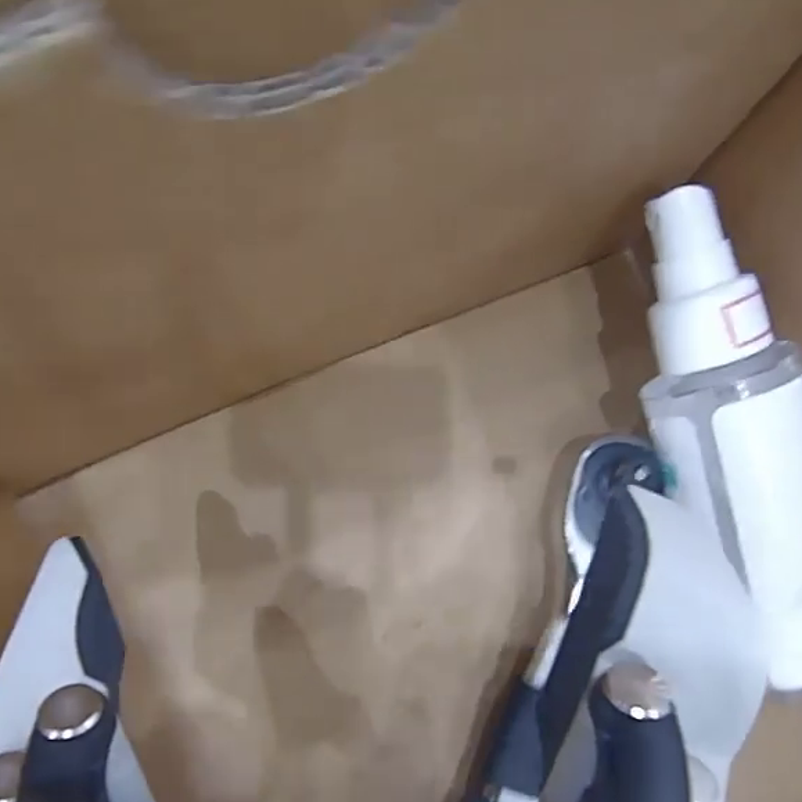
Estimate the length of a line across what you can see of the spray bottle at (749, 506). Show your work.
Actual size ≈ 13.1 cm
Endpoints: (683, 187), (789, 692)
Apparent size = sqrt((789 - 683)^2 + (692 - 187)^2) = 516 px
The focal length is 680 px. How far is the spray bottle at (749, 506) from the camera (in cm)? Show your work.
Distance = focal length * actual size / apparent size = 680 * 13.1 / 516 = 17.3 cm
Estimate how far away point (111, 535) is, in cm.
21.4
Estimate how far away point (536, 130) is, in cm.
12.1
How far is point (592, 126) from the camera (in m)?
0.127
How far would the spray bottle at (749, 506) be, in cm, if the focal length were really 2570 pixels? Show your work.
Distance = focal length * actual size / apparent size = 2570 * 13.1 / 516 = 65.2 cm
